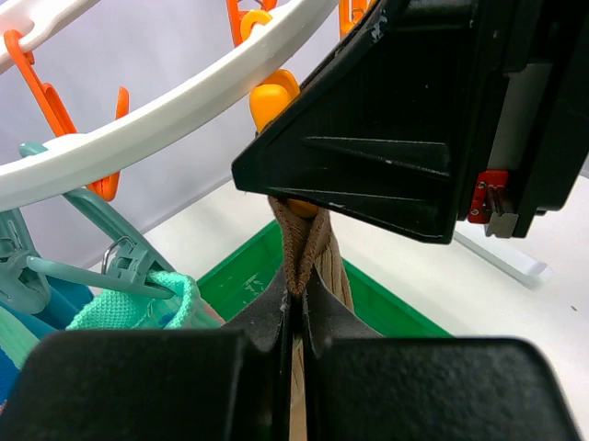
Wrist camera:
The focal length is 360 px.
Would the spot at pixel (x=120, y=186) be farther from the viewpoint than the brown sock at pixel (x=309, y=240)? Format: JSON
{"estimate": true}
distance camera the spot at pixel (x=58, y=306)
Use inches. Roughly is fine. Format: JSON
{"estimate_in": 15}
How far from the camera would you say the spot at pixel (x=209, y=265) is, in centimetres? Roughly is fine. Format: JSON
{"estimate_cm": 60}
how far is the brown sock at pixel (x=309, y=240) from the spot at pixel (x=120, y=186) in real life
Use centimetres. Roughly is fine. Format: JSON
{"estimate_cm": 60}
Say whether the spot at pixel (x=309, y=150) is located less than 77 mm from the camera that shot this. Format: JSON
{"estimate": false}
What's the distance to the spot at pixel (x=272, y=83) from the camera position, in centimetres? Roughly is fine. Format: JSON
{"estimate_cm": 12}
